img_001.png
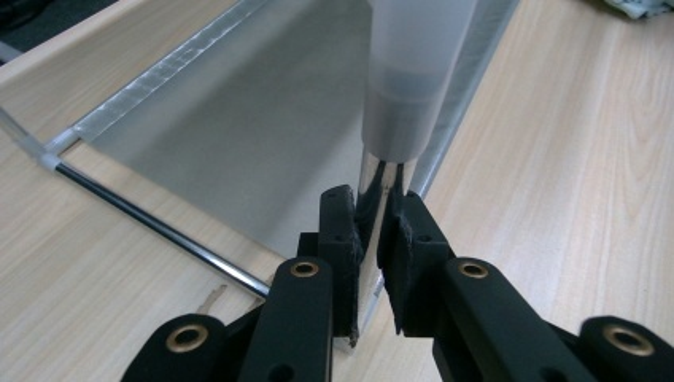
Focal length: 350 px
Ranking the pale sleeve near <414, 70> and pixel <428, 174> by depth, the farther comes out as pixel <428, 174>.
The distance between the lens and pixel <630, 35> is 0.37m.
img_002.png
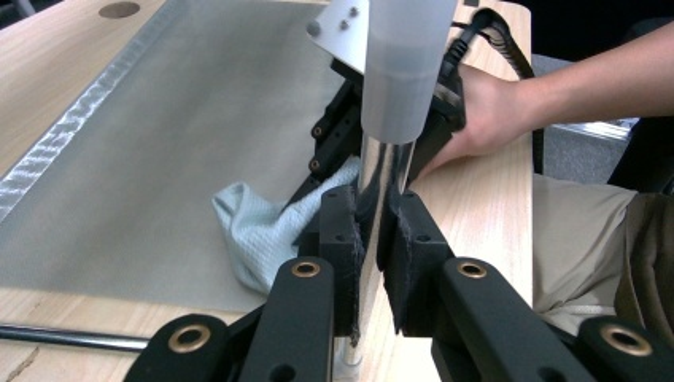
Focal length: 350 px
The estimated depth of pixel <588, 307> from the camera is 0.31m.
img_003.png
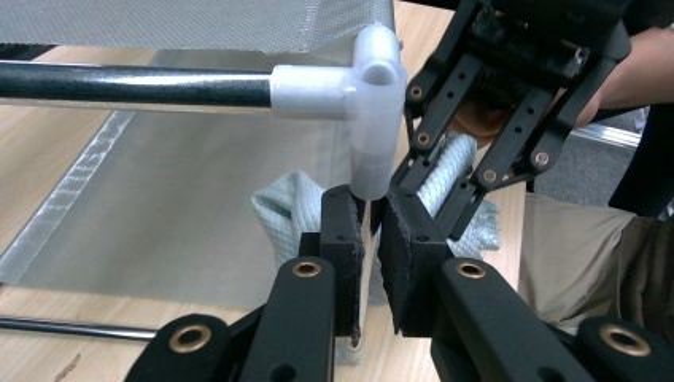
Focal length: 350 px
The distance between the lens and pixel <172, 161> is 0.33m.
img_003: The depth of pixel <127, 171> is 0.33m.
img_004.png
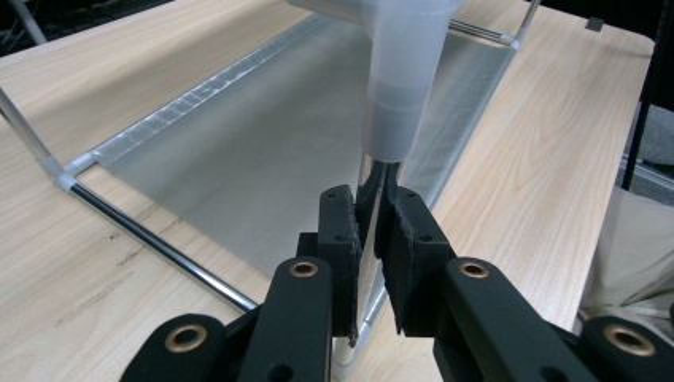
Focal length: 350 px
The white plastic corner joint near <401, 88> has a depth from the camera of 0.07m.
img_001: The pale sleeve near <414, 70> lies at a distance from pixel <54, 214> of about 0.28m.
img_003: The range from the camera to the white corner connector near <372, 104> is 0.07m.
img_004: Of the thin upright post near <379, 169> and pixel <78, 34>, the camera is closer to the thin upright post near <379, 169>.
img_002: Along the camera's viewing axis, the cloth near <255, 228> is 0.21m out.
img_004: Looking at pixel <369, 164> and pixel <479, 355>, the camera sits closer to pixel <479, 355>.
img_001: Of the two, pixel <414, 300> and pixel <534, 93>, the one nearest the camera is pixel <414, 300>.
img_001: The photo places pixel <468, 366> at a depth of 0.06m.
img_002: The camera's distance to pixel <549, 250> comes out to 0.34m.
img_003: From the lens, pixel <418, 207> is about 0.09m away.
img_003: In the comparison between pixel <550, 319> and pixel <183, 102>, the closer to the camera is pixel <183, 102>.
